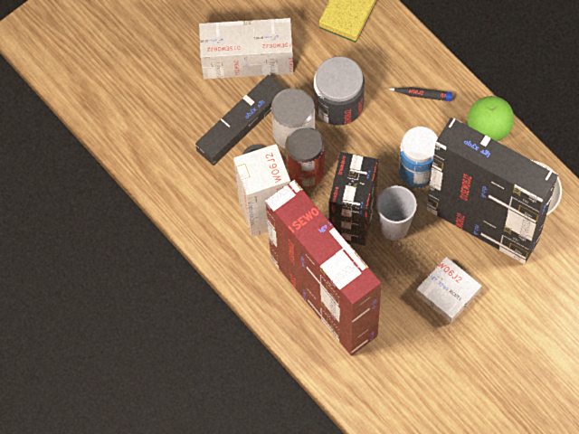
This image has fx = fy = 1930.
[INFO] the box at x=489, y=190 camera range: 3.09 m
[INFO] estimated 3D distance, the marker at x=424, y=93 to the box at x=489, y=190: 0.35 m
[INFO] pixel x=498, y=131 z-depth: 3.32 m
[INFO] the marker at x=424, y=93 depth value: 3.39 m
[INFO] pixel x=490, y=87/pixel x=356, y=0 farther from lens: pixel x=490, y=87
[INFO] pixel x=560, y=230 camera depth: 3.31 m
[INFO] pixel x=490, y=87 to pixel x=326, y=324 dist: 1.32 m
[INFO] pixel x=435, y=264 depth estimate: 3.29 m
